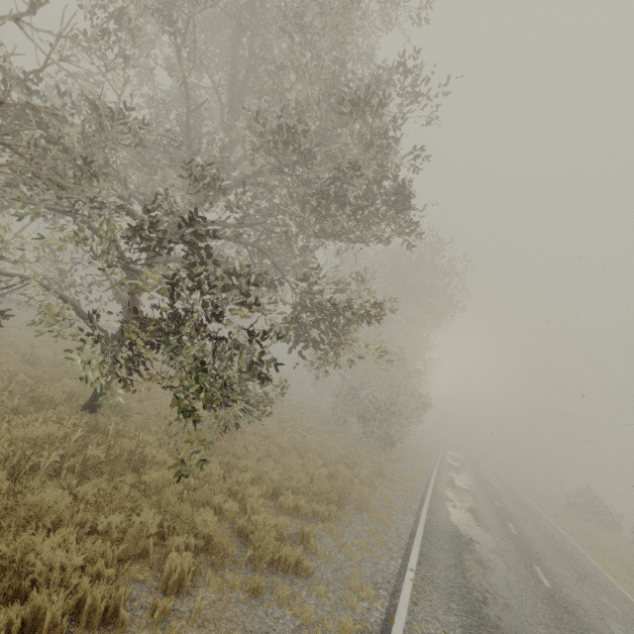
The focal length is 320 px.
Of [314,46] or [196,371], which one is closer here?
[196,371]

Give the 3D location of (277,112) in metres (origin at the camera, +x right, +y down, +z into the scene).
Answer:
(-1.09, -5.68, 8.80)

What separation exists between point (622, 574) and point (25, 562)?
22.4 m

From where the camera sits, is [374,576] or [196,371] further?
[374,576]

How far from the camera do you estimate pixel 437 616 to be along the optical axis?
19.6ft

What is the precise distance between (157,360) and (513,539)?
15.2m

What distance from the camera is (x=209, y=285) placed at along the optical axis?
5594 millimetres

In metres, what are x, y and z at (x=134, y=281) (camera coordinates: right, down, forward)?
(-3.32, -0.64, 5.75)

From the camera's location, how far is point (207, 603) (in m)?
4.57

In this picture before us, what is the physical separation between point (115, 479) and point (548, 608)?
10.7 metres

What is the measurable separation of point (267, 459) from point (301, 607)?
6442 mm

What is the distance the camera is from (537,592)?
8.54m

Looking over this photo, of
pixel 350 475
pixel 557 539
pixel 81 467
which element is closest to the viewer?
pixel 81 467

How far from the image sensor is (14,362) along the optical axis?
10500mm

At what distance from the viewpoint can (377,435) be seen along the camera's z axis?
20156mm

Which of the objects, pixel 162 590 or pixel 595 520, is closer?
pixel 162 590

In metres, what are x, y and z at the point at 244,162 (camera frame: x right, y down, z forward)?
(-3.37, -7.13, 14.68)

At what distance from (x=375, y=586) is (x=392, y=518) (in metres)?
4.22

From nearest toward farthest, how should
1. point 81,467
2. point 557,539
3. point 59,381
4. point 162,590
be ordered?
1. point 162,590
2. point 81,467
3. point 59,381
4. point 557,539

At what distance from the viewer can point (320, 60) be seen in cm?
805

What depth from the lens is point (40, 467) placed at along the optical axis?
19.2 ft

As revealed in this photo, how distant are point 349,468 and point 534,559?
747cm

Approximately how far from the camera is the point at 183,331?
5.58 metres
